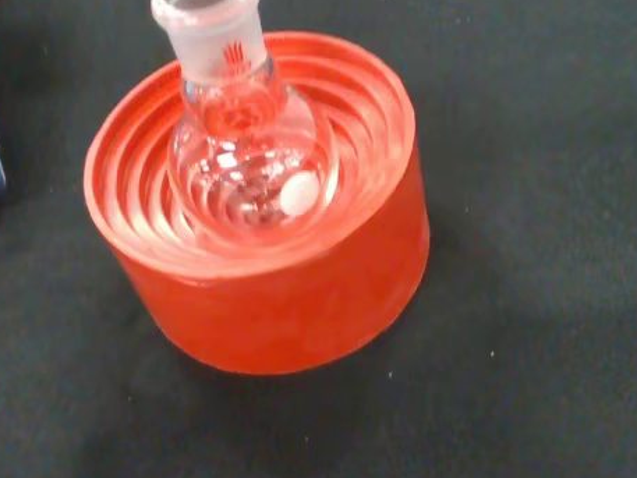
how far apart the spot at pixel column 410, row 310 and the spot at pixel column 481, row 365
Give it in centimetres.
2.7 cm.
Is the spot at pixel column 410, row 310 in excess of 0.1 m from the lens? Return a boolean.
True
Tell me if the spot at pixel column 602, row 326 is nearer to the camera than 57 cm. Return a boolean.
True
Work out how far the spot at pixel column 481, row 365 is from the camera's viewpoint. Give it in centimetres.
23.5 cm.
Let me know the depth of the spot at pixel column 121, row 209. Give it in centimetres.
23.6 cm.
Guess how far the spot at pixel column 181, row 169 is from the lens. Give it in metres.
0.234 m.
